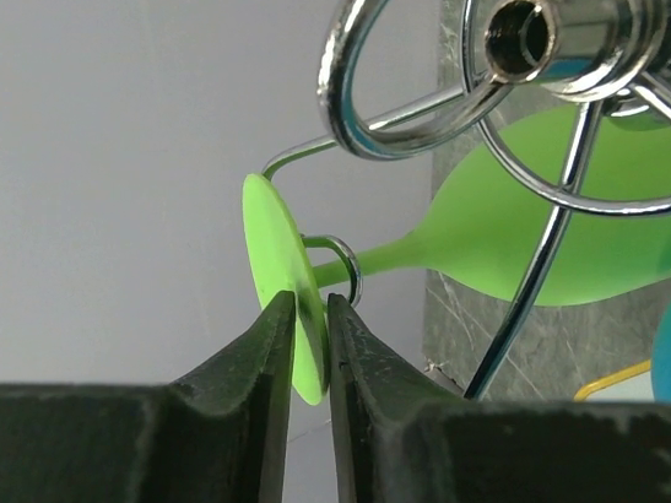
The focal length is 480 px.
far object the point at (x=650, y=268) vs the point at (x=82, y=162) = The point at (x=82, y=162).
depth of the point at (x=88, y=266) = 16.7 in.
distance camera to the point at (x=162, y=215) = 17.4 in.
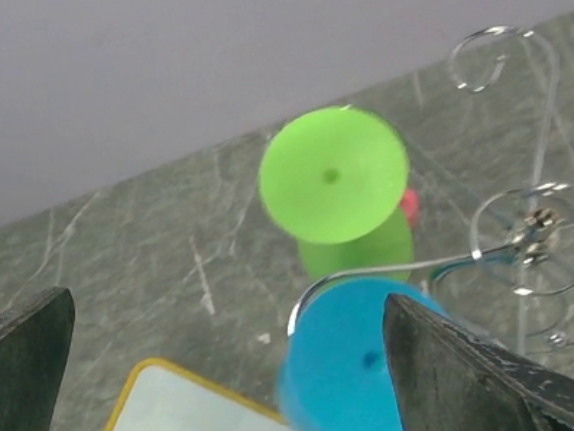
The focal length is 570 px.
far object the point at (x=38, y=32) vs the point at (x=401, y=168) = The point at (x=38, y=32).
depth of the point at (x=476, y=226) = 24.8 in.
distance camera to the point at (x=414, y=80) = 29.8 in.
